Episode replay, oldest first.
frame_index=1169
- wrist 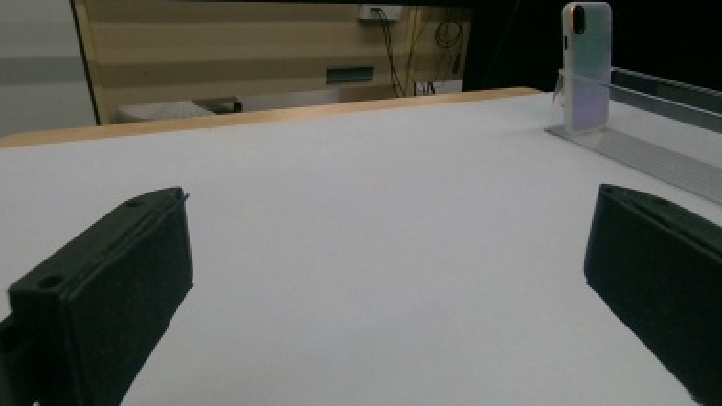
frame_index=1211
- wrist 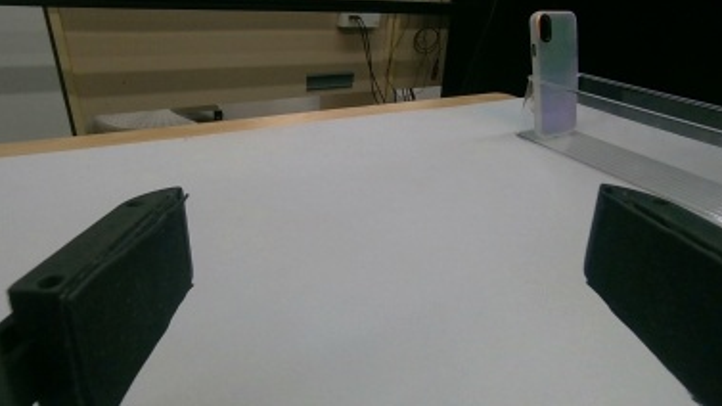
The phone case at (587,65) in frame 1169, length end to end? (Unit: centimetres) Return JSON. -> {"result_cm": 15.1}
